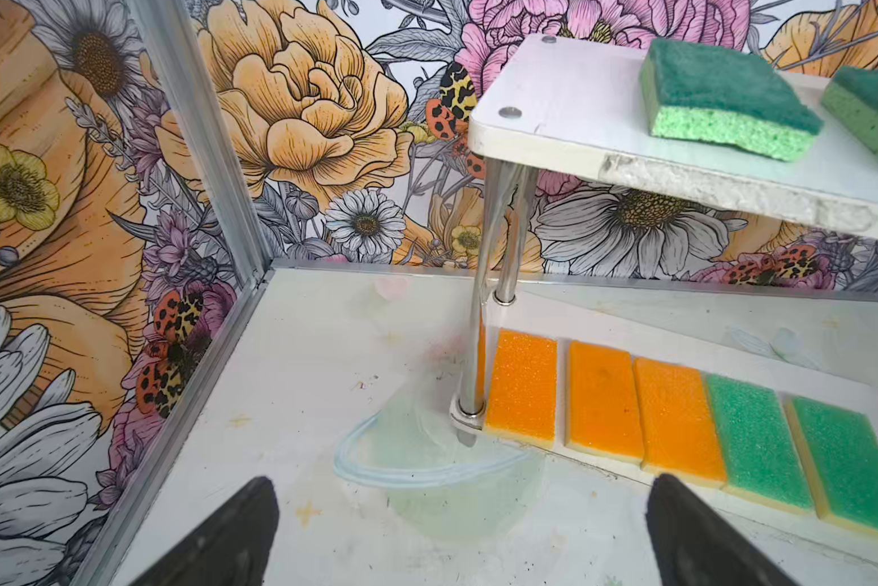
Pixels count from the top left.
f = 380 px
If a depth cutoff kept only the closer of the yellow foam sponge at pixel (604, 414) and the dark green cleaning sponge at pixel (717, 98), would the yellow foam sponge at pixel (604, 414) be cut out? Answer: yes
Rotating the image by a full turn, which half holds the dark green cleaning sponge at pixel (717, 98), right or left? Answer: right
